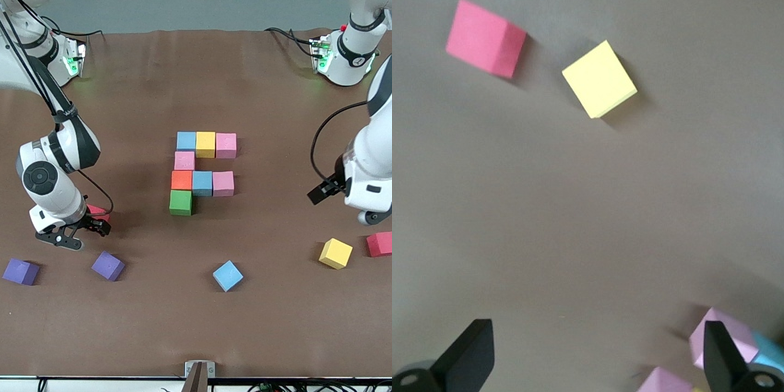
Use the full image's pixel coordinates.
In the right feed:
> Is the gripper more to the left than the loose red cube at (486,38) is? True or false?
false
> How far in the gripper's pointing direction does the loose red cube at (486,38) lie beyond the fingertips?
about 25.7 cm
